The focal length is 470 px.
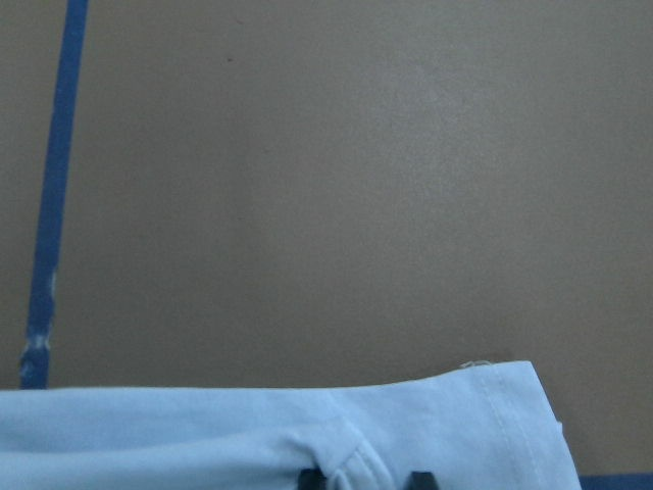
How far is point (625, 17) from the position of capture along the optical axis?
22.9 cm

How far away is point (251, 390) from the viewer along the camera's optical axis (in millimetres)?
174

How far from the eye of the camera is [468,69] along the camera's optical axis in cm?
22.0

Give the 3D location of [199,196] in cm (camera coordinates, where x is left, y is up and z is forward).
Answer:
(5.5, 2.0, 20.1)

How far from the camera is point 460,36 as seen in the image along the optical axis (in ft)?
0.738

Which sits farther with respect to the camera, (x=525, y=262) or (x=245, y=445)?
(x=525, y=262)

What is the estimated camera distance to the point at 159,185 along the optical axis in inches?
7.95

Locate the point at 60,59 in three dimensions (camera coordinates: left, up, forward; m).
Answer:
(0.125, 0.086, 0.220)

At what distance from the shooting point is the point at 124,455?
158mm

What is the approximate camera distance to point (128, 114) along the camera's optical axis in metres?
0.212

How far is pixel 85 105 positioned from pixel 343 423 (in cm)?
17.7

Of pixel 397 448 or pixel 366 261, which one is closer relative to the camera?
pixel 397 448

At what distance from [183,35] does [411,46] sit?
10.9 centimetres

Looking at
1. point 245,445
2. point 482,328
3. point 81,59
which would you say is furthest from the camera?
point 81,59

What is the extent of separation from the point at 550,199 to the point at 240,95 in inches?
5.67

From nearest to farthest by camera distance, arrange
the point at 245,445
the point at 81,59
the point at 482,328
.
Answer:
1. the point at 245,445
2. the point at 482,328
3. the point at 81,59

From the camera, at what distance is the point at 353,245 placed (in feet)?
0.638

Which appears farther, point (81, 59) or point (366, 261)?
point (81, 59)

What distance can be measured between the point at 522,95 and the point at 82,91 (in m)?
0.201

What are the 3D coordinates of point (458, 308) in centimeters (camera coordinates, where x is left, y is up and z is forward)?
(-5.2, -2.6, 18.7)

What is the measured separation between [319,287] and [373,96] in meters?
0.092

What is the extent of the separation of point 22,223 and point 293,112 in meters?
0.123

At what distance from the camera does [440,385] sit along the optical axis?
172mm
